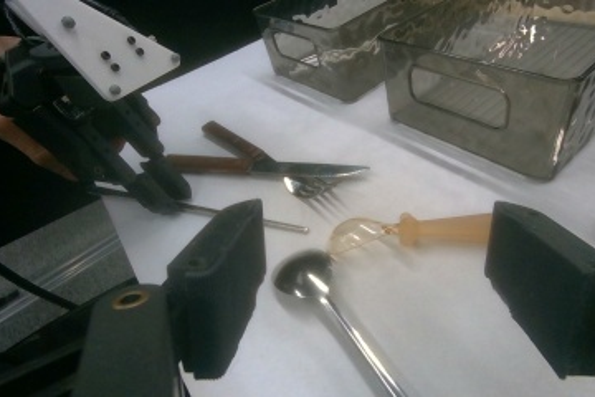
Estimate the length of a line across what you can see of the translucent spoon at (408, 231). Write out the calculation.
Real span ≈ 2.0 cm
Opposite edges: (407, 213), (409, 245)
Apparent span = √((409 - 407)² + (245 - 213)²) = 32 px
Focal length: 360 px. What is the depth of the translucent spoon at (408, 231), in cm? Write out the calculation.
Distance = focal length · real span / apparent span = 360 · 2.0 / 32 = 22.5 cm
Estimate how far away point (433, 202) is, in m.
0.253
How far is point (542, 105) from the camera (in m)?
0.209
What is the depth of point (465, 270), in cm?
21.0
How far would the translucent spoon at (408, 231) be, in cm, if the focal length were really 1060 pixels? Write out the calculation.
Distance = focal length · real span / apparent span = 1060 · 2.0 / 32 = 66.2 cm
